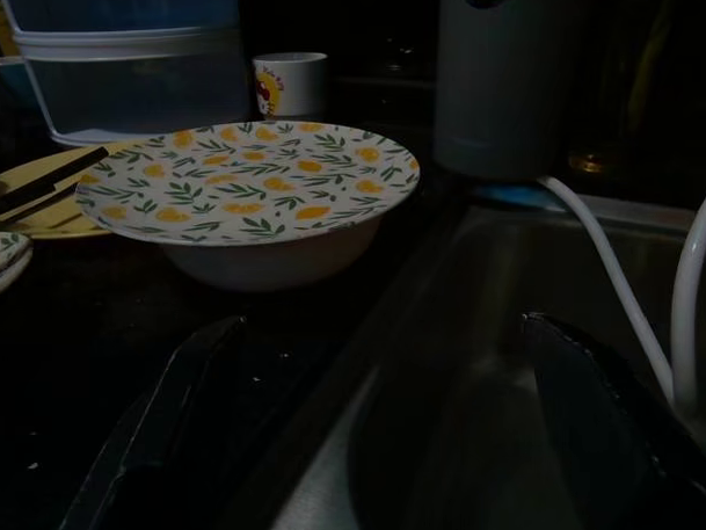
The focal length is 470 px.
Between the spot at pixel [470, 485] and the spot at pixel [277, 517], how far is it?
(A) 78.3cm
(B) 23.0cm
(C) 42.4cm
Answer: B
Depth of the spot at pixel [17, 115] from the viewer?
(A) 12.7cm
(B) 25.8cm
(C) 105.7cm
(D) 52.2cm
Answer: D
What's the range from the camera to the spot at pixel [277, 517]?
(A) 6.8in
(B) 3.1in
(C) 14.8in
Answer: A
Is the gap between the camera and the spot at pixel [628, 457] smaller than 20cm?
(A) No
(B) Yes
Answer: B
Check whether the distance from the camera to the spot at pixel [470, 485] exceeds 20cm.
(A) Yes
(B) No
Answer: A
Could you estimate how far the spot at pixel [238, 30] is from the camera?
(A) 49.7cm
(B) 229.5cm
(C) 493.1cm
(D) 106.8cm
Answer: A
